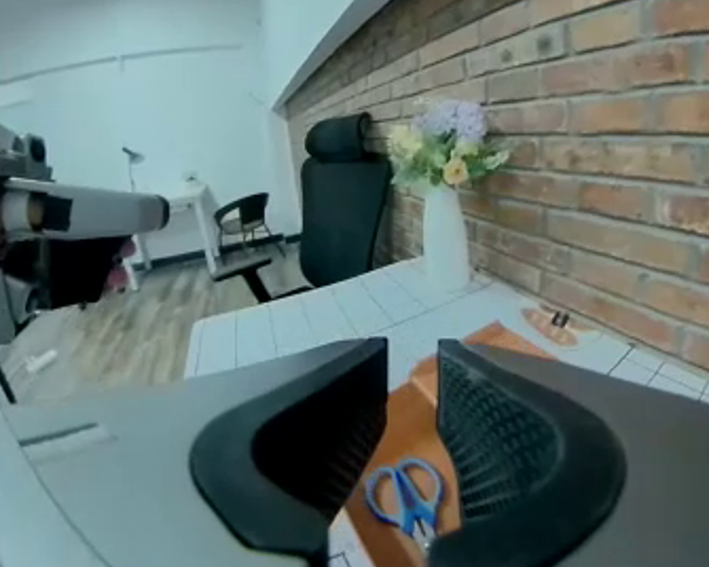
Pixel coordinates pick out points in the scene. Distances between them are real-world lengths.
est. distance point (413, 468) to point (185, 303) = 2455 millimeters
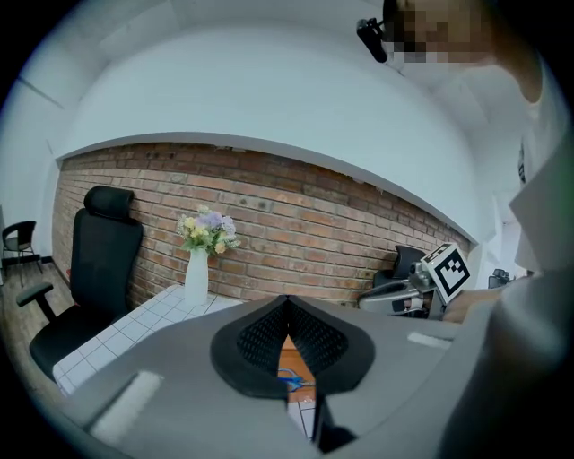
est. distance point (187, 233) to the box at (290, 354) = 492 millimeters
